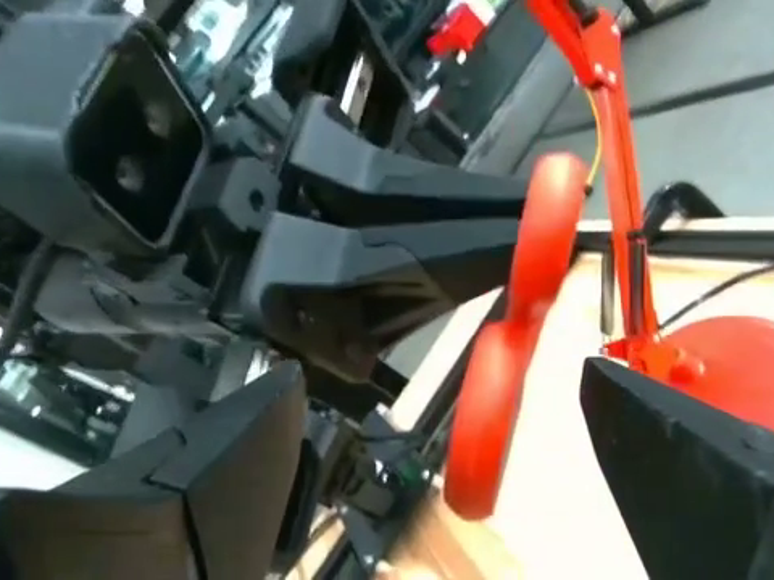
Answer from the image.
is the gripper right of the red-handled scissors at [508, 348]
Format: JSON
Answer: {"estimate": false}
